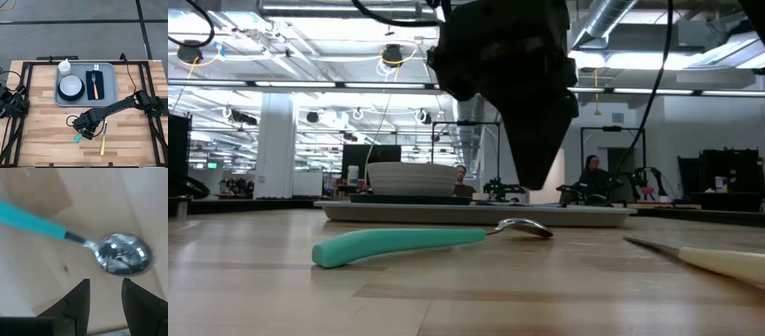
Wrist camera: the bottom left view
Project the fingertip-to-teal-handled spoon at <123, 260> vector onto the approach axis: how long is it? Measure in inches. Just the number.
1.5
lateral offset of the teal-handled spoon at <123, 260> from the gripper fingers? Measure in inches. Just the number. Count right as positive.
0.8
